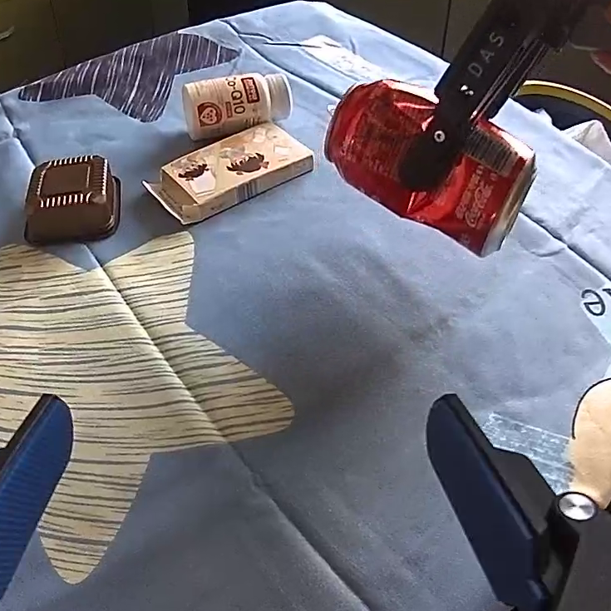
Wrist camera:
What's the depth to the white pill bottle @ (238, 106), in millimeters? about 384 millimeters
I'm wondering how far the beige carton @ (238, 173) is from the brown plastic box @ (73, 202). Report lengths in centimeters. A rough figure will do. about 11 centimeters
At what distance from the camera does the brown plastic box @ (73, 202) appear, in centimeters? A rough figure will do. about 32 centimeters
